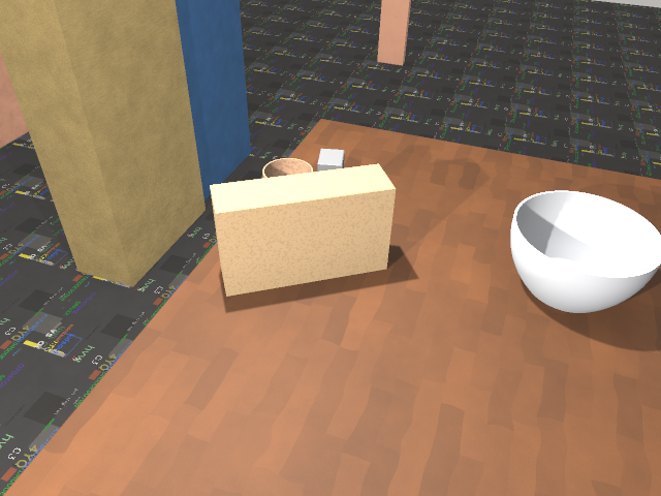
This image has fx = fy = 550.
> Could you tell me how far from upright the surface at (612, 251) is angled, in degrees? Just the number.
26
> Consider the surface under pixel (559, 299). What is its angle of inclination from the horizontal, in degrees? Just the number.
64
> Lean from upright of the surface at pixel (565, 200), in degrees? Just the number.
4
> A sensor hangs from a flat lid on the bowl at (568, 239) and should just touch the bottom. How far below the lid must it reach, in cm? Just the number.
5.6
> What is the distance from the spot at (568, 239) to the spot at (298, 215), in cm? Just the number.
24.9
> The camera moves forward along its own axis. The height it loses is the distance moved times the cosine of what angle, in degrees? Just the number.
51
